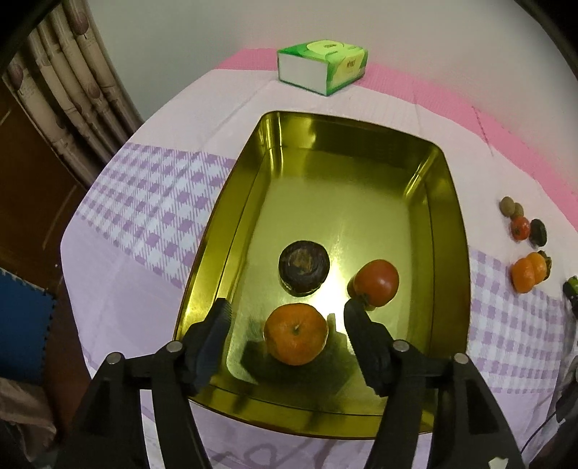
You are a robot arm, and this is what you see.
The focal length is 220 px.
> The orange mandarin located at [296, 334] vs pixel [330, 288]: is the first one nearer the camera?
Yes.
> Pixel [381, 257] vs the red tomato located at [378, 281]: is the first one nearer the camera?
No.
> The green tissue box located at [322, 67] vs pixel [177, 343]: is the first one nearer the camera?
No.
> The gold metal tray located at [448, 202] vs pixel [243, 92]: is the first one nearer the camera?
Yes.
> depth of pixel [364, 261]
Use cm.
17.0 cm.
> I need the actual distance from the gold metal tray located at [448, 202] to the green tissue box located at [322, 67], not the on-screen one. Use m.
0.242 m.
